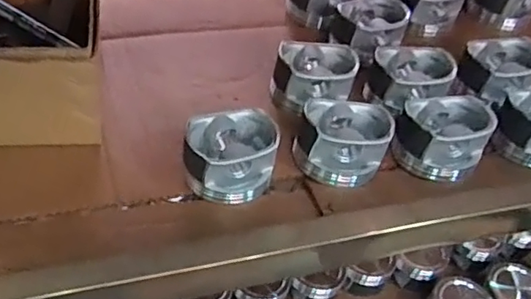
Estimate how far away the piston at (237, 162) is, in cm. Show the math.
Edge pixels: (182, 148), (278, 148)
Real size ≈ 8.0 cm
Apparent size = 278 - 182 = 96 px
Focal length ≈ 570 px
Distance from the camera = focal length × real size / apparent size = 570 × 8.0 / 96 = 47.5 cm
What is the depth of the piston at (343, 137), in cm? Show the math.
Edge pixels: (292, 141), (391, 141)
Real size ≈ 8.6 cm
Apparent size = 391 - 292 = 99 px
Distance from the camera = focal length × real size / apparent size = 570 × 8.6 / 99 = 49.5 cm
